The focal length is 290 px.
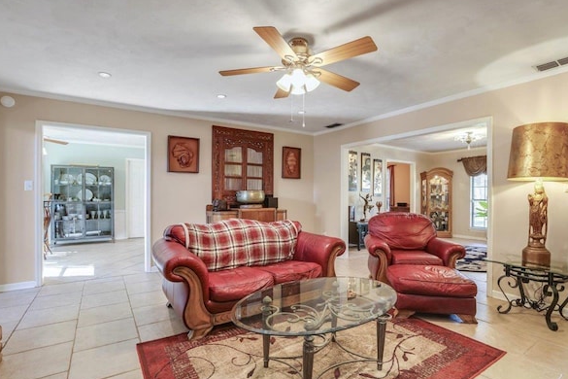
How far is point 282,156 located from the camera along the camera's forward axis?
5.71m

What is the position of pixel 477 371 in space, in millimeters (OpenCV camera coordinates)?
(1267, 1195, 1867)

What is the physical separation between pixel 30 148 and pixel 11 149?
185mm

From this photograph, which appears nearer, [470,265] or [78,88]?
[78,88]

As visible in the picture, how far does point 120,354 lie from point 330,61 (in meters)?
2.67

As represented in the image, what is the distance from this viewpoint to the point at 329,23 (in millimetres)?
2167

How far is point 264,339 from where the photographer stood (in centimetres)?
191

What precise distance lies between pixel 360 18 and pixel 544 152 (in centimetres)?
208

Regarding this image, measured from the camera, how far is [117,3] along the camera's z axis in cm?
196

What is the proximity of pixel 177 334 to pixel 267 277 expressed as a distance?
2.88 feet

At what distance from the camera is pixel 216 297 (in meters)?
2.34

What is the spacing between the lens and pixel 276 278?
8.73 feet

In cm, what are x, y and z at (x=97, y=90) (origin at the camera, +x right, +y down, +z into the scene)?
(-233, -123, 361)

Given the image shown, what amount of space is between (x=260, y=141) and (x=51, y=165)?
16.3 ft

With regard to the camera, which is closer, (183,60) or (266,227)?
(183,60)

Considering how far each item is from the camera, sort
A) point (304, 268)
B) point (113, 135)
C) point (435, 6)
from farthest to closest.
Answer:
point (113, 135) → point (304, 268) → point (435, 6)

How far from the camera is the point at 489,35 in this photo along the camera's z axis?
2332mm

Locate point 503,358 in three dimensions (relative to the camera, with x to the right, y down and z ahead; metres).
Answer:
(1.56, 1.20, 2.03)

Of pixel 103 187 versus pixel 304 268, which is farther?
pixel 103 187

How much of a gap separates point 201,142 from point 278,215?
5.93 feet

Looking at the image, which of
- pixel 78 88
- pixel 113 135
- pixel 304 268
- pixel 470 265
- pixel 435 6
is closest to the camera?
pixel 435 6

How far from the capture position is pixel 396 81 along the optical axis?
327 cm

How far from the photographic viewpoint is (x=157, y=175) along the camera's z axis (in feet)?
14.7
